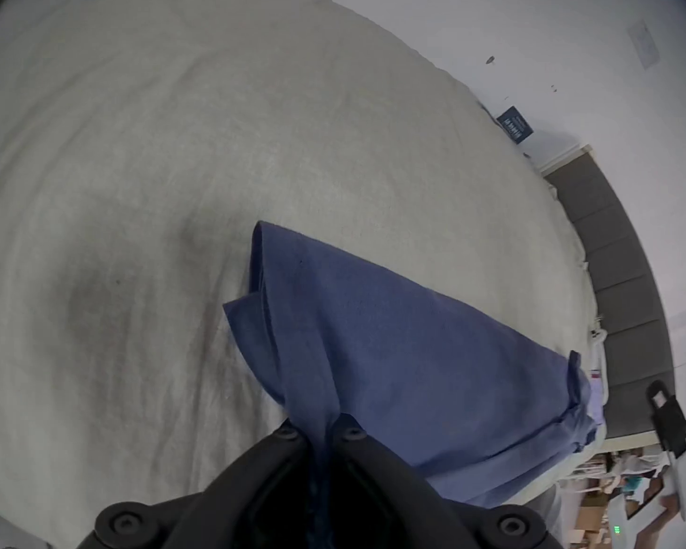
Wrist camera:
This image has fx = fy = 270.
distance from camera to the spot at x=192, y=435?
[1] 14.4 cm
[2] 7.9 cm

[2]

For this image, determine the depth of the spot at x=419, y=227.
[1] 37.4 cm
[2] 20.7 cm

[2]

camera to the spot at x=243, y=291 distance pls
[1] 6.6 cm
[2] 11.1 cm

[2]

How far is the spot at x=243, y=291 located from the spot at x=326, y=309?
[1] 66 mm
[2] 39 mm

[2]

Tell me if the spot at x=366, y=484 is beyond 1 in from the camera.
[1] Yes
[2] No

[1]

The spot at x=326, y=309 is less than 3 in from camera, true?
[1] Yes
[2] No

[2]

